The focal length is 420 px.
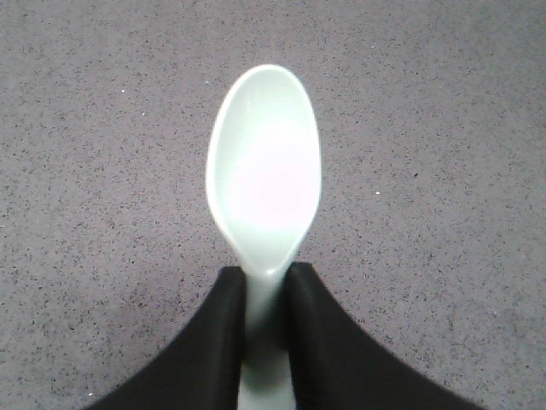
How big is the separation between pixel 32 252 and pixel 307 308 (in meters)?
0.358

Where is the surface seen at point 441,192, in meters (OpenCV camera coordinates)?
(0.195, 0.007, 0.465)

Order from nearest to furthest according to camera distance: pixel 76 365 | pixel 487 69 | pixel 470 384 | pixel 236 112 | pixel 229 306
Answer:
pixel 229 306, pixel 236 112, pixel 76 365, pixel 470 384, pixel 487 69

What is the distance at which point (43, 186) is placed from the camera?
1.330ft

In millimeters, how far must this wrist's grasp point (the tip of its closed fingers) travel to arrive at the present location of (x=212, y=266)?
280

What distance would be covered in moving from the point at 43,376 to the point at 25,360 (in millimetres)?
19

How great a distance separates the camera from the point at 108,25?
0.509 m

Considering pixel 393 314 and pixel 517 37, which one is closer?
pixel 393 314

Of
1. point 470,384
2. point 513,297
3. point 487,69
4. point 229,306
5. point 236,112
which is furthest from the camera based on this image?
point 487,69

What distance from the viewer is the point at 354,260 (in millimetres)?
416

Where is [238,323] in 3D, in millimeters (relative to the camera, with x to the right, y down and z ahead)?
(-6, 30, 92)

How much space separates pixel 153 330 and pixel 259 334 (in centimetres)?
27.5

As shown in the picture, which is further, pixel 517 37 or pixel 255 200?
pixel 517 37

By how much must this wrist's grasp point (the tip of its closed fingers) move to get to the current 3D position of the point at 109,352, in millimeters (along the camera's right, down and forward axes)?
(-127, 106, 228)

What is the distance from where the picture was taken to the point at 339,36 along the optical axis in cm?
55.7

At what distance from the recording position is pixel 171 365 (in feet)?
0.233

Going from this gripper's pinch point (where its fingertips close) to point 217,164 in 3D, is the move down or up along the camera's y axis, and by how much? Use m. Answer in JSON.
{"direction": "up", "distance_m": 0.036}

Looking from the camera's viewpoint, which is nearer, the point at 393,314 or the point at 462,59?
the point at 393,314

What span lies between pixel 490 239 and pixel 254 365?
406mm

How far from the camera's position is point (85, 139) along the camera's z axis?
435 millimetres

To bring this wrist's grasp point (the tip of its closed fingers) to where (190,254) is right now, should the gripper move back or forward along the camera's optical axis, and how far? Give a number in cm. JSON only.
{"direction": "forward", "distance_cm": 27.5}

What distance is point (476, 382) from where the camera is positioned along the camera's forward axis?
37.9 centimetres

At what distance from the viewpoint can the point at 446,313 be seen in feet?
1.323

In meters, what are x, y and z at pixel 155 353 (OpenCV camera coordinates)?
(-0.090, 0.139, 0.353)

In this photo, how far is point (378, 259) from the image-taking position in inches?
16.51

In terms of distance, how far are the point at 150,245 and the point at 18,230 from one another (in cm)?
11.7

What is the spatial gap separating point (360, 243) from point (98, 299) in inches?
9.85
